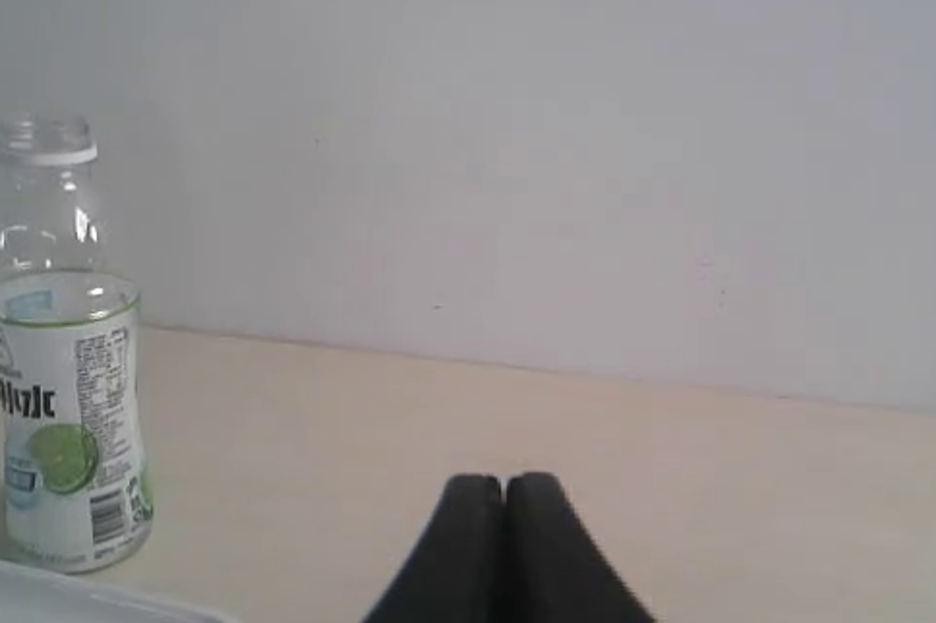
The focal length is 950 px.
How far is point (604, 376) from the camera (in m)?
0.725
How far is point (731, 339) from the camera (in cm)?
70.0
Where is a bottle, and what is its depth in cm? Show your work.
Location: (62, 356)
Edges: (45, 117), (75, 571)
Apparent size = sqrt((75 - 45)^2 + (571 - 117)^2) = 455 px
True size ≈ 22.0 cm
Depth = focal length * true size / apparent size = 950 * 22.0 / 455 = 45.9 cm
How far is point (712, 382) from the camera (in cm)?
71.5
